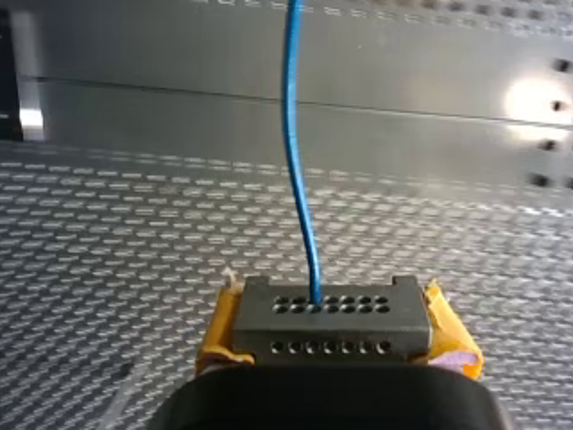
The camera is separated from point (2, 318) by 20.1 inches.
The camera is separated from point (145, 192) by 18.3 inches.
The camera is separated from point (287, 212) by 18.1 inches.
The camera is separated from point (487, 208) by 17.5 inches.
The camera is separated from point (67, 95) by 17.5 inches.
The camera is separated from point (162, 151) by 17.8 inches.
